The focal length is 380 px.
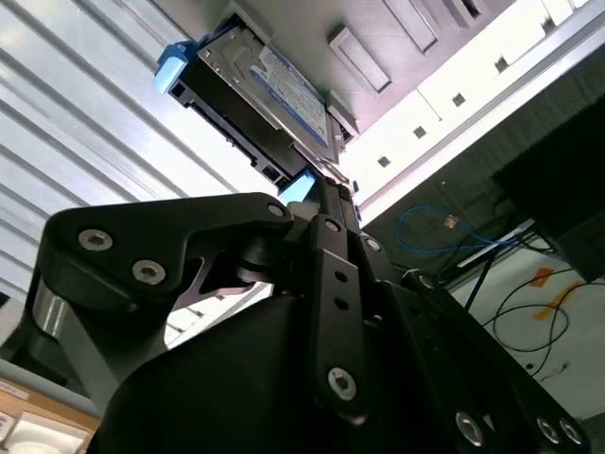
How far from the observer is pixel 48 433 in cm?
74.8

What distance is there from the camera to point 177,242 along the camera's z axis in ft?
0.277

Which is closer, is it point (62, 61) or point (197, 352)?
point (197, 352)

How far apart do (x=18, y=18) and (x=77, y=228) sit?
0.310 m

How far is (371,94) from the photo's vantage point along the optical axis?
0.299 m

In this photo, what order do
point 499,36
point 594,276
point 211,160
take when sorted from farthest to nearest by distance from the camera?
point 594,276 → point 211,160 → point 499,36

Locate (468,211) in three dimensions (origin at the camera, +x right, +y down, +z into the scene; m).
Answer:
(0.579, -0.047, 1.294)

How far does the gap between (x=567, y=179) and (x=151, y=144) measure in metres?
1.109

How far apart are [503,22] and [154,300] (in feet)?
1.054

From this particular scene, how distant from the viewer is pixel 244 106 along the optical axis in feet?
0.530

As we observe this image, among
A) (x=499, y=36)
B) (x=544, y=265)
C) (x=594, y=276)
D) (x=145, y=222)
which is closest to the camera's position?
(x=145, y=222)

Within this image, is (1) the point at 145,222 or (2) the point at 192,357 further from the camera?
(1) the point at 145,222

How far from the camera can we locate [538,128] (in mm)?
1131

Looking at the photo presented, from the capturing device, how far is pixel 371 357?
0.081 metres

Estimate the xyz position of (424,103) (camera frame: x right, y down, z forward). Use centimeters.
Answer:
(10.4, -10.2, 31.3)

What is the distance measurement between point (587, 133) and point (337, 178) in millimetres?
1190

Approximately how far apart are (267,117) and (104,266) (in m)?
0.112

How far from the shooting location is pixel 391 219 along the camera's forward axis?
1320 mm

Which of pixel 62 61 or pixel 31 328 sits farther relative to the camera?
pixel 62 61

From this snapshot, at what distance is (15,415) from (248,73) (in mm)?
880

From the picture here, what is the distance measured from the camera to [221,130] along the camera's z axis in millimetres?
168

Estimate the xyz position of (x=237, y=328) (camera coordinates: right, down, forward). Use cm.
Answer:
(-1.3, 2.1, 7.6)

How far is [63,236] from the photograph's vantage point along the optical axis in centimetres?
7.1
